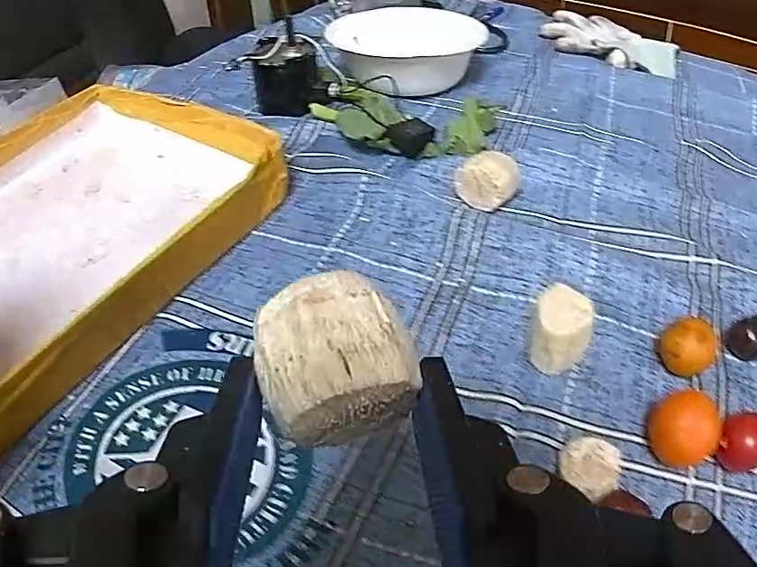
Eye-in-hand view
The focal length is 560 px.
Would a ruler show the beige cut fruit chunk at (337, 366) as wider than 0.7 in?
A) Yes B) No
A
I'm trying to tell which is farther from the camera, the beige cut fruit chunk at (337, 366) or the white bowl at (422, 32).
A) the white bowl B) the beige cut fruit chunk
A
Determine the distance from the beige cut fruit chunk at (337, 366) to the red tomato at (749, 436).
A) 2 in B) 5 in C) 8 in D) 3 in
C
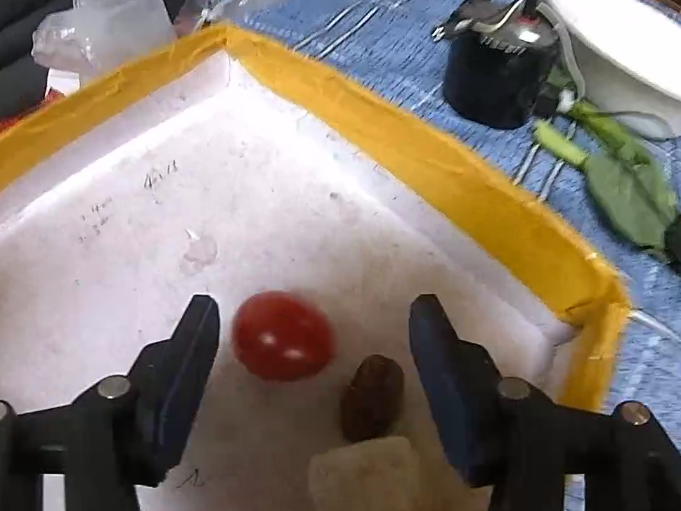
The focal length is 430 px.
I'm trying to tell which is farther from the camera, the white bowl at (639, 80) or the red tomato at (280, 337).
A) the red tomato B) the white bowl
B
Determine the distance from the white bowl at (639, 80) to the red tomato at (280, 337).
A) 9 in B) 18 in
A
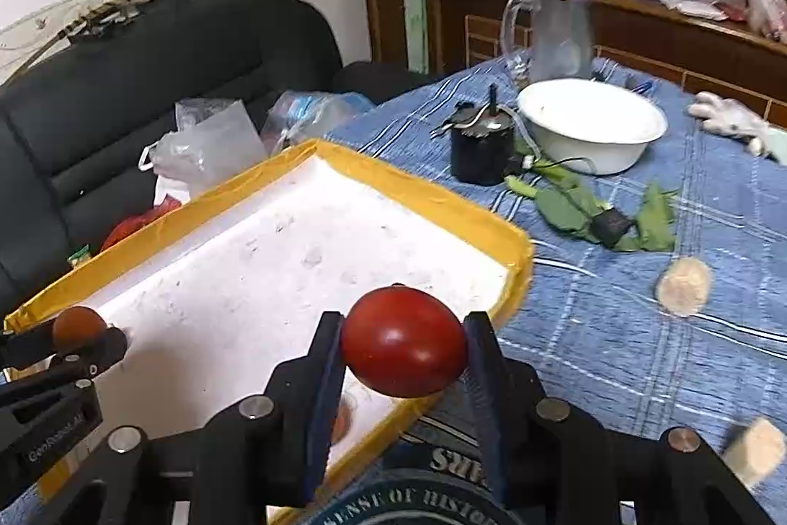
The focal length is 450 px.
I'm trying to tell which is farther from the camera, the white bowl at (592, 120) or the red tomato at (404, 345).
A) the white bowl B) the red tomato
A
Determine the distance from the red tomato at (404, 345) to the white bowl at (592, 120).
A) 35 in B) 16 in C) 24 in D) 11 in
B
